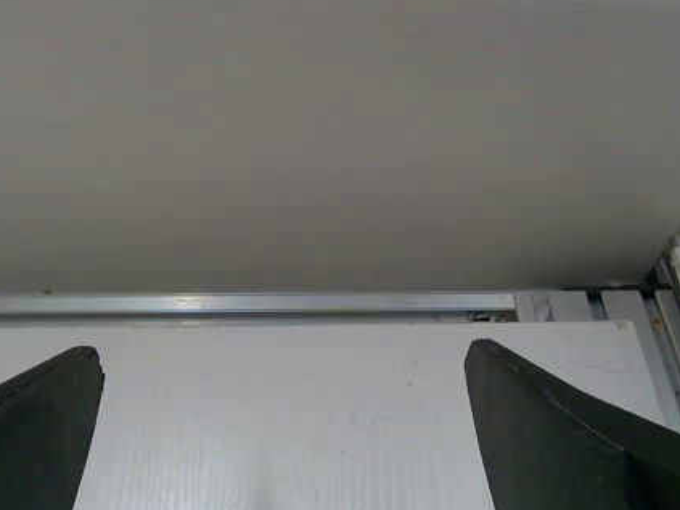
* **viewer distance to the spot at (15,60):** 253 mm.
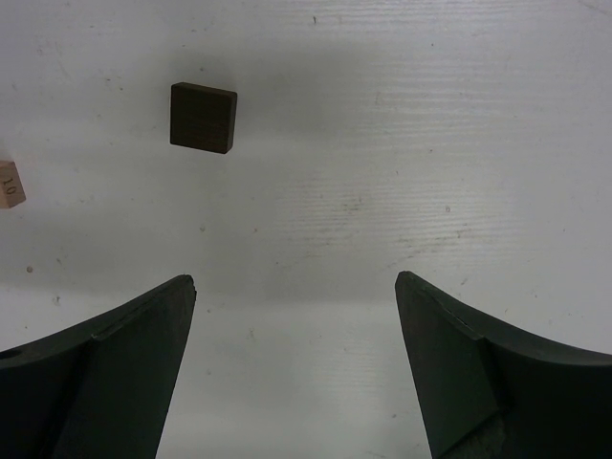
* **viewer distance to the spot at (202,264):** 243 mm.
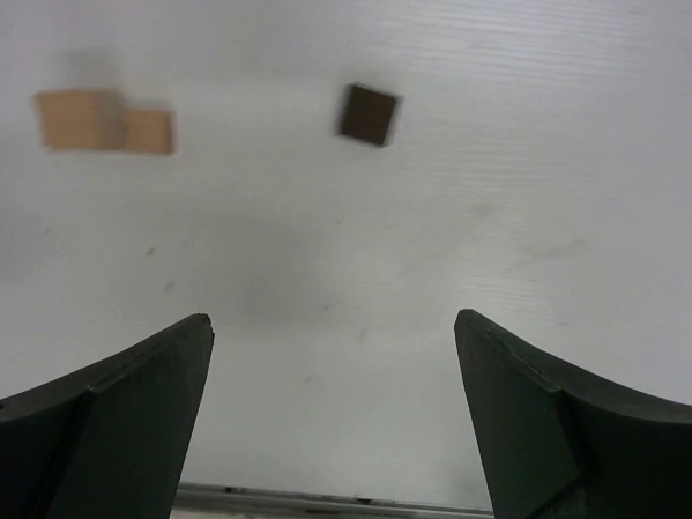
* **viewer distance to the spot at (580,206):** 283 mm.
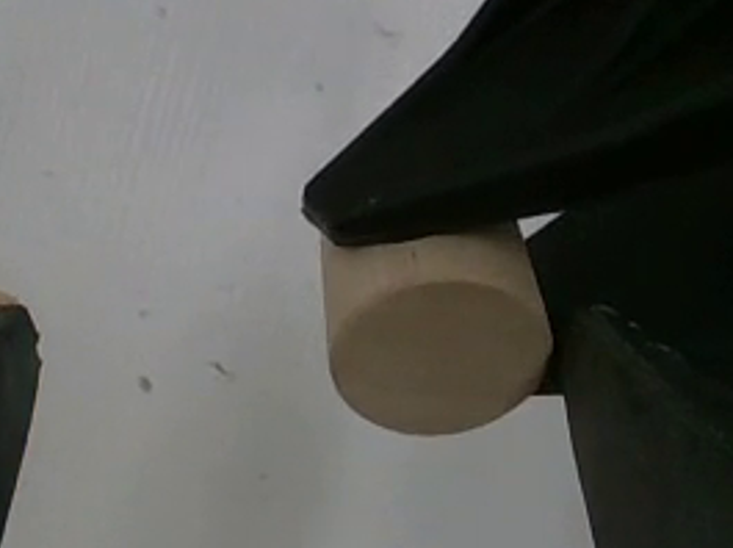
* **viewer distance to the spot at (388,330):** 143 mm.
